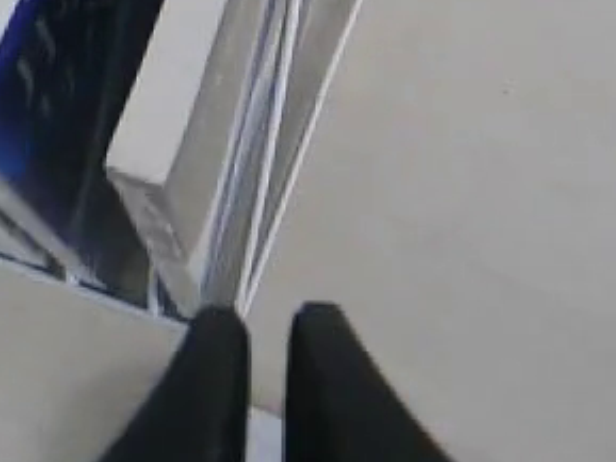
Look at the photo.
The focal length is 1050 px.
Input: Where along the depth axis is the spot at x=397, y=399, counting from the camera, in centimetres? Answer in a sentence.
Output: The spot at x=397, y=399 sits 9.7 centimetres from the camera.
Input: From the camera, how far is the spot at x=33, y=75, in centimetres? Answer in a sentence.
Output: The spot at x=33, y=75 has a depth from the camera of 20.3 centimetres.
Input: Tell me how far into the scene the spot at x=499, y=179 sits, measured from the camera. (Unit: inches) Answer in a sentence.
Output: The spot at x=499, y=179 lies at roughly 14.9 inches from the camera.
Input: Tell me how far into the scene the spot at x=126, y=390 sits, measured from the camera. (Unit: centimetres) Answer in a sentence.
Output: The z-distance from the camera to the spot at x=126, y=390 is 9.7 centimetres.
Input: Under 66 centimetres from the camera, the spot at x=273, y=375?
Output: yes
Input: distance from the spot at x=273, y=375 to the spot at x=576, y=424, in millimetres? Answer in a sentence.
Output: A string stretched from the spot at x=273, y=375 to the spot at x=576, y=424 would measure 101 millimetres.
